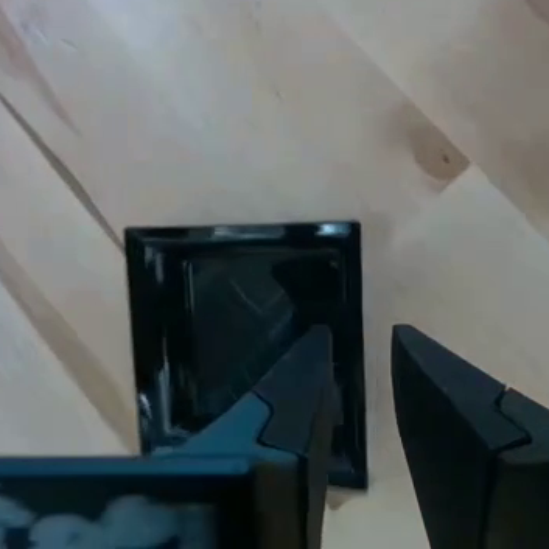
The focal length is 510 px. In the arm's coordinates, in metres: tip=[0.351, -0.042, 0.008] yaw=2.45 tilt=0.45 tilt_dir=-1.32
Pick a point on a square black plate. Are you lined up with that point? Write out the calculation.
Square black plate: pixel (235, 285)
Going straight down, the gripper lands at: (393, 334)
Offset right in the image: about -0.041 m
Offset up in the image: about 0.010 m
Image right, in the arm's axes = (cos(yaw), sin(yaw)) = (cos(2.45), sin(2.45)) = (-0.770, 0.638)
Image up, in the arm's axes = (-sin(yaw), cos(yaw)) = (-0.638, -0.770)
Move = offset right * image right + offset up * image up = -0.041 * (-0.770, 0.638) + 0.010 * (-0.638, -0.770) = (0.025, -0.034) m
Target = tip + move = (0.351, -0.042) + (0.025, -0.034) = (0.376, -0.076) m
Length of the move = sqrt(0.025^2 + (-0.034)^2) = 0.042 m
Lined up (within 0.02 m)? 0.042 >= 0.02, so no
